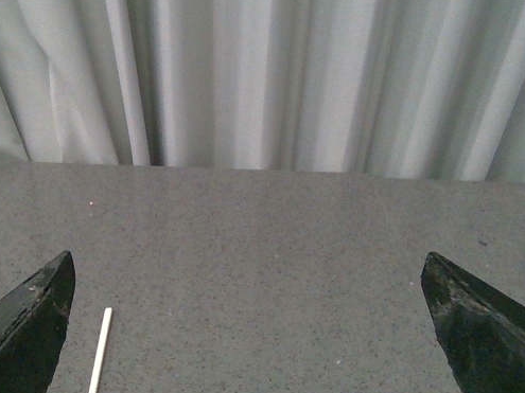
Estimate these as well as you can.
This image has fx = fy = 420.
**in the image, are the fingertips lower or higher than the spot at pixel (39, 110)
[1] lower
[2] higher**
1

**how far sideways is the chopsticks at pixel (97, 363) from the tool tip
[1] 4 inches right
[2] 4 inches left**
2

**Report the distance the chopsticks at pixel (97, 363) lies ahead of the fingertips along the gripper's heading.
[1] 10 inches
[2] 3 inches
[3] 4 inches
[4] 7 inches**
4

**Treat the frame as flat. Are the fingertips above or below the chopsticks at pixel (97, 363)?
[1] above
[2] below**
1

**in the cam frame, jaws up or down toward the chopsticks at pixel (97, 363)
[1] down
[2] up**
1

